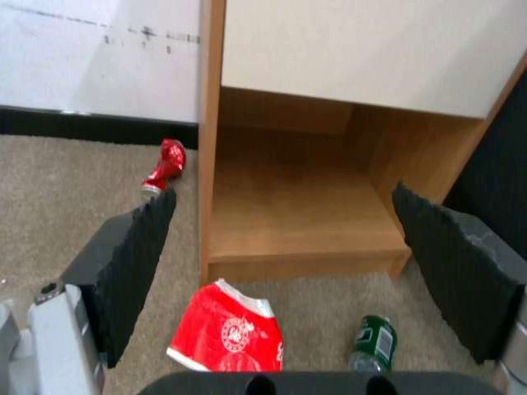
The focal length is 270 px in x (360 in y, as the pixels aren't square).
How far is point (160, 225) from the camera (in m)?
0.109
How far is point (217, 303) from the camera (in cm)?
41.1
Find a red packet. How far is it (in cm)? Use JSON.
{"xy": [228, 332], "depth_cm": 39.4}
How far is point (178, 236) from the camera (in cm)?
52.5
